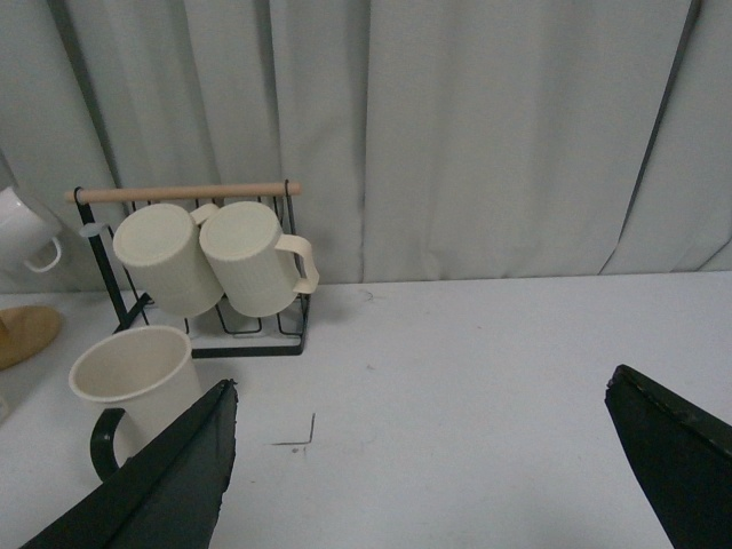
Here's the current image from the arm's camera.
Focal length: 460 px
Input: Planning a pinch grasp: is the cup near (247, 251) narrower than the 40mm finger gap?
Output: No.
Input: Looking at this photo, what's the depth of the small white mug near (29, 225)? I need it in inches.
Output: 18.6in.
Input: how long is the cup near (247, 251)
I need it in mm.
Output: 116mm.
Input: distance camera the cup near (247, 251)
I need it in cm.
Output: 40.8cm.
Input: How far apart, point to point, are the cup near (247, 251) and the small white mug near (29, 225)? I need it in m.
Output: 0.258m.
